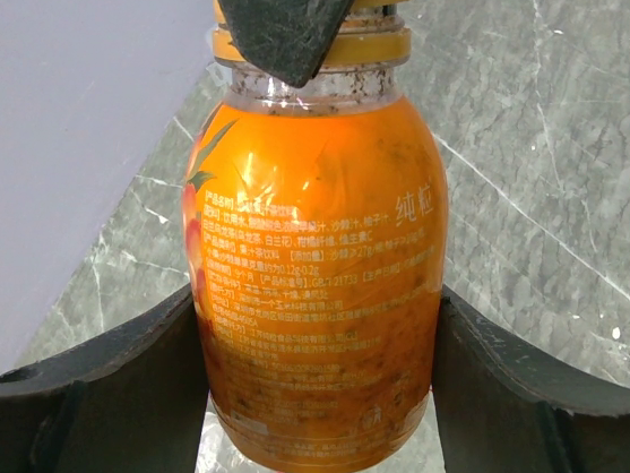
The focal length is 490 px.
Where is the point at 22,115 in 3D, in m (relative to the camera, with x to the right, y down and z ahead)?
(-0.311, -0.129, 0.537)

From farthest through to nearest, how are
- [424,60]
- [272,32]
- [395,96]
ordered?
[424,60] → [395,96] → [272,32]

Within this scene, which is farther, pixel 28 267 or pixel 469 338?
pixel 28 267

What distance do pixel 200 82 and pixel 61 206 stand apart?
0.238 meters

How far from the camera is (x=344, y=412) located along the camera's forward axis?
11.0 centimetres

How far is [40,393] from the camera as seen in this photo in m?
0.065

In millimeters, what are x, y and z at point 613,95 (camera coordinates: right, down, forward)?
(262, -124, 408)

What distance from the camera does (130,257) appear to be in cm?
60.1

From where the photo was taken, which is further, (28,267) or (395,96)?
(28,267)

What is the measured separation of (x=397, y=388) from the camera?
0.114 meters

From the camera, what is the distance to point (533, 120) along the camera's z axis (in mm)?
433

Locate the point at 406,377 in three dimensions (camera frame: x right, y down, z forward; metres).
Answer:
(0.022, 0.033, 0.115)

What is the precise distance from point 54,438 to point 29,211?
0.593m

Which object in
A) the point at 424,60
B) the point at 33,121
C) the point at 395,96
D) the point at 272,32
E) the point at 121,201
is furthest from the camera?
the point at 121,201

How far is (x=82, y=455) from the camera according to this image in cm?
7.2

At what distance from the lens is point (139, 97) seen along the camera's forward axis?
0.626 metres

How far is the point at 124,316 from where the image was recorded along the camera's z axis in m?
0.569

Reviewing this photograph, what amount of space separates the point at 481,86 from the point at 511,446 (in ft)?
1.495

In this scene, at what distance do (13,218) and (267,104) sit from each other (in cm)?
57.7

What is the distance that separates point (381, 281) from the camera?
0.097 metres

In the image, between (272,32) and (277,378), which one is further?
(277,378)

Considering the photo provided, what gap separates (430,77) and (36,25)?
0.411 meters

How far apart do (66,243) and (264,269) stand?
60.6cm
